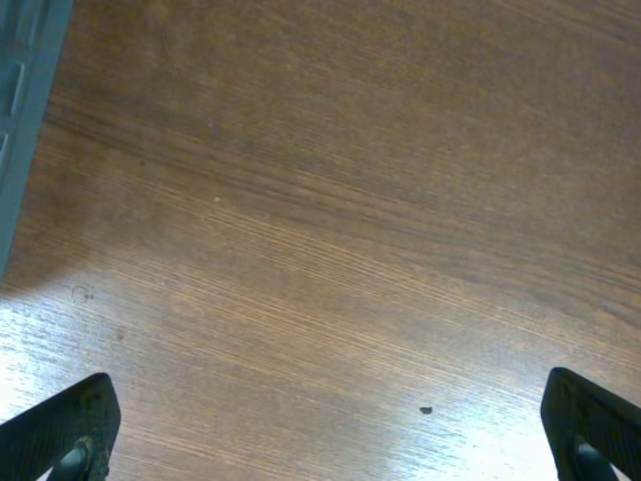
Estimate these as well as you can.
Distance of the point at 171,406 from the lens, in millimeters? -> 292
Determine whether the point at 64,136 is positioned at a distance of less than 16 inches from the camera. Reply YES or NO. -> YES.
